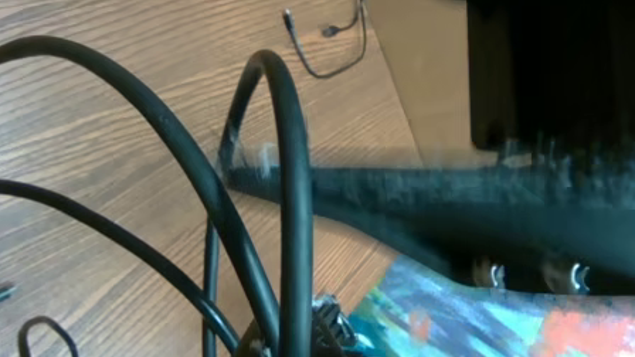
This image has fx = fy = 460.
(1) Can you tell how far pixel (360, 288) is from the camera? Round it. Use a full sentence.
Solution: From the lens, pixel (360, 288) is about 0.77 meters away.
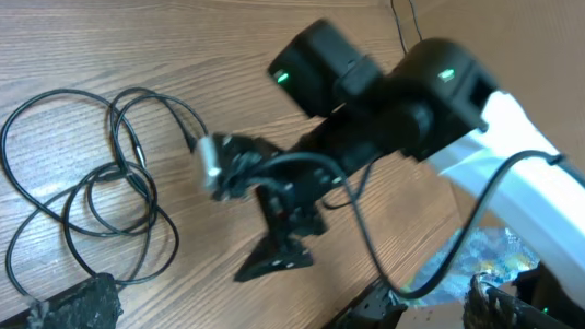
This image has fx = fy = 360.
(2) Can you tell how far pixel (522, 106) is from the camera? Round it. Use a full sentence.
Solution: From the lens, pixel (522, 106) is about 0.81 meters away.
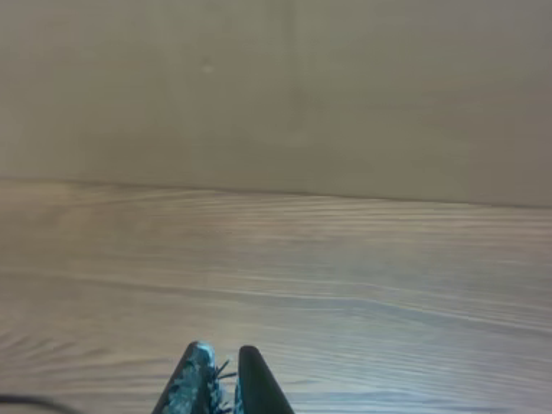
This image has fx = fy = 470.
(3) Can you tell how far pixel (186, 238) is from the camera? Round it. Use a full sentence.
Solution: From the lens, pixel (186, 238) is about 0.65 meters away.
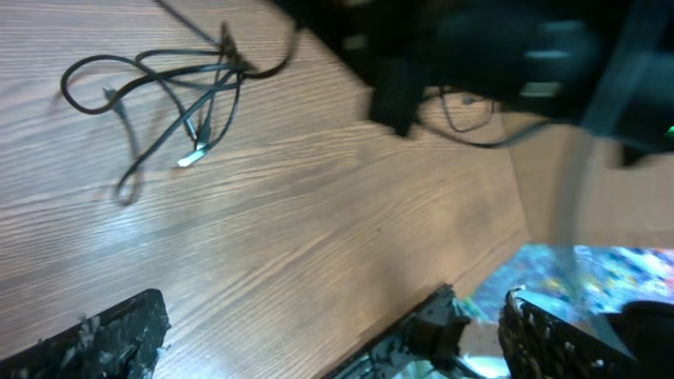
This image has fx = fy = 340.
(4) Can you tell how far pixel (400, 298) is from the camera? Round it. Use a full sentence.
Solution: From the lens, pixel (400, 298) is about 0.64 meters away.
